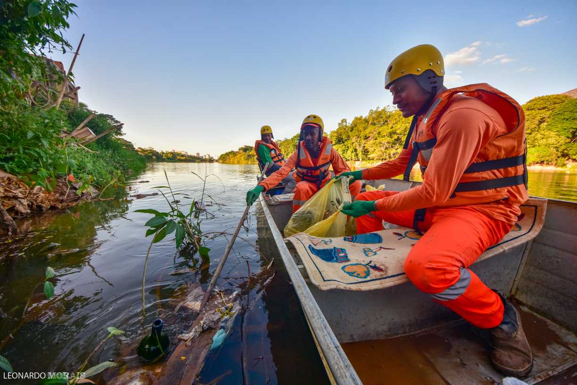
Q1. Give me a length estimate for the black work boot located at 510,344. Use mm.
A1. 278 mm

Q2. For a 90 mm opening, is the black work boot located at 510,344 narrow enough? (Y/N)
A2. N

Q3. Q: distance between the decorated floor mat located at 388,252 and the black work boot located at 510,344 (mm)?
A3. 472 mm

